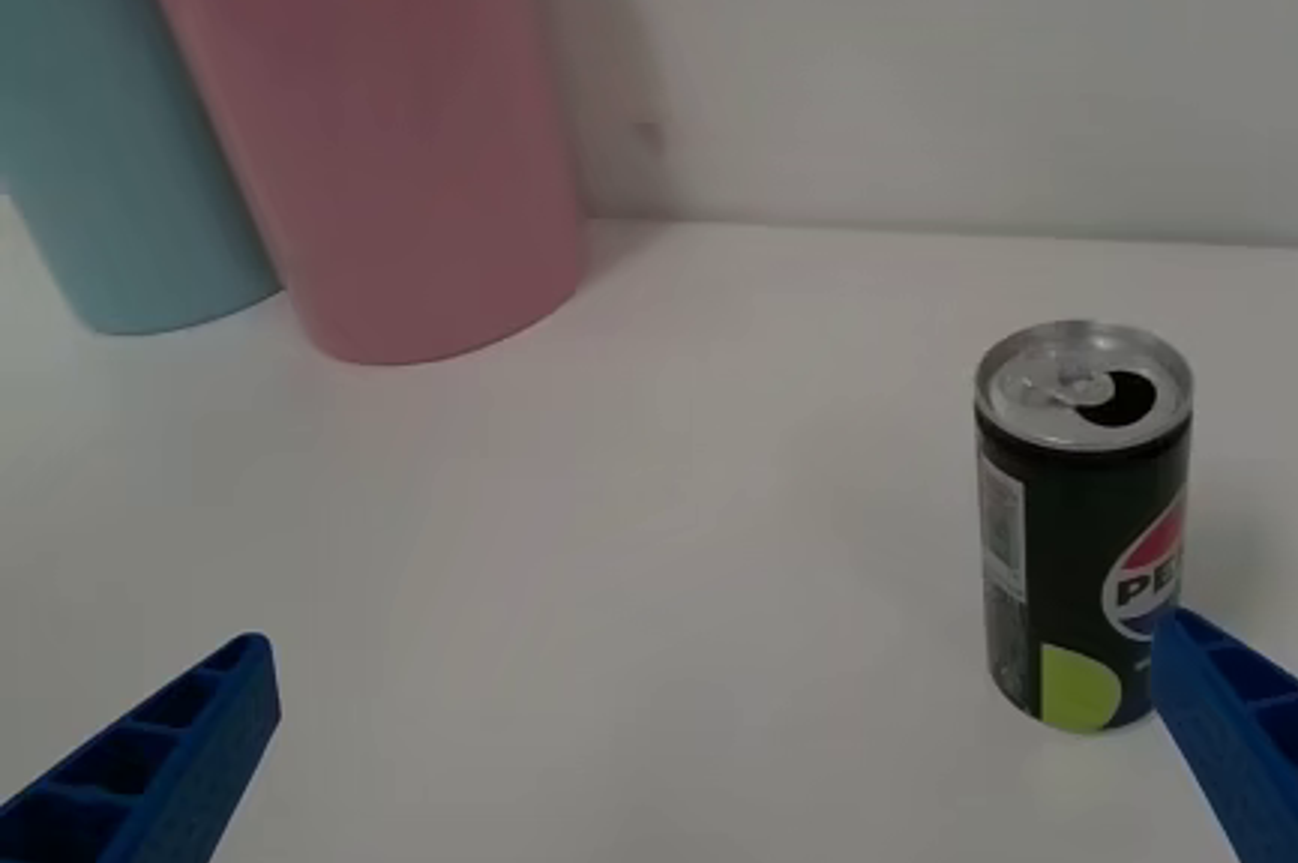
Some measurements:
The can is approximately 4.9 centimeters in width.
At its longest, the can measures roughly 11.3 centimeters.
